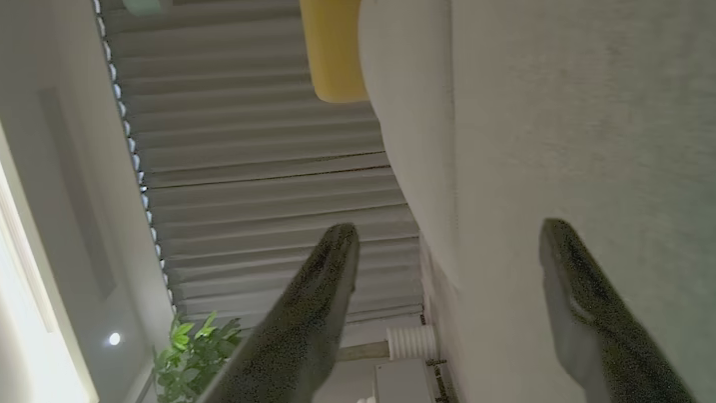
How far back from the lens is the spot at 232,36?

3.59 metres

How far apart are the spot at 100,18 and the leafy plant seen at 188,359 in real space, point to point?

2.33 metres

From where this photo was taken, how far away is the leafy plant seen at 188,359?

3.46 metres

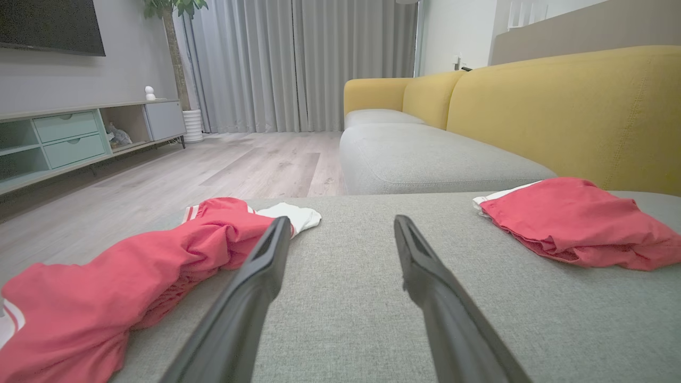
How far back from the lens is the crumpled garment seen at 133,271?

0.20 metres

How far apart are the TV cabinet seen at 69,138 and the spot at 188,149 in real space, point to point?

1.19 metres

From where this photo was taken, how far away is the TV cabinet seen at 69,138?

1.51 metres

